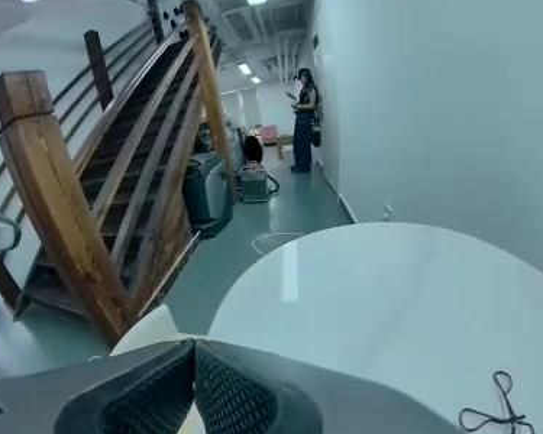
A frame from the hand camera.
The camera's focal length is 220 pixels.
In terms of distance to the camera, which is greater: the point at (x=201, y=180) or the point at (x=7, y=142)?
Answer: The point at (x=201, y=180)
Please compute the straight-line distance between the point at (x=89, y=143) and the point at (x=396, y=198).
Answer: 1419 millimeters
Less than 4000 millimeters between the lens and the point at (x=228, y=264)?
Answer: Yes
